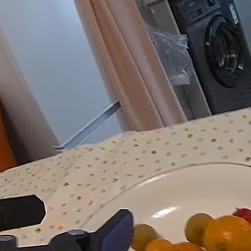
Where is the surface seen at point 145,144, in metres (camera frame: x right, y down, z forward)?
(0.030, 0.028, 0.498)

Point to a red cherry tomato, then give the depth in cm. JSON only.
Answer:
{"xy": [246, 217], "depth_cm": 23.5}

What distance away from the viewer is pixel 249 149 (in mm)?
363

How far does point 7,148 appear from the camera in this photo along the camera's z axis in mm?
1145

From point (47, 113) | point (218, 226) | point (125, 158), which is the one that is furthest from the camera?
point (47, 113)

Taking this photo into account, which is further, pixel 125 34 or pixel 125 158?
pixel 125 34

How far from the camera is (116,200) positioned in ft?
1.058

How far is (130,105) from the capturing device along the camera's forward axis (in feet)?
4.369

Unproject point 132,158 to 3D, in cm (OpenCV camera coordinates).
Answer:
(0.9, 4.7, 47.4)

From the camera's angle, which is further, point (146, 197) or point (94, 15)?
point (94, 15)

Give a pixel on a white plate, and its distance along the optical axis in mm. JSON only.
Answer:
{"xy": [178, 194], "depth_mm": 307}

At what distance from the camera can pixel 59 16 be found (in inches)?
45.06

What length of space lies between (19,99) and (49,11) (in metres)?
0.320

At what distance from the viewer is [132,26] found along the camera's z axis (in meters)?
1.283

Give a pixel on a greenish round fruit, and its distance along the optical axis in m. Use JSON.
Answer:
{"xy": [199, 226], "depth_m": 0.240}

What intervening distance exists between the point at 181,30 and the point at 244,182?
143.1 centimetres

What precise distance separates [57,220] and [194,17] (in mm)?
1469

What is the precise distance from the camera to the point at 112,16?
1235 mm

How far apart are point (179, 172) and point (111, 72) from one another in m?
1.002

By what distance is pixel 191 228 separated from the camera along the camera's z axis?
0.243 metres
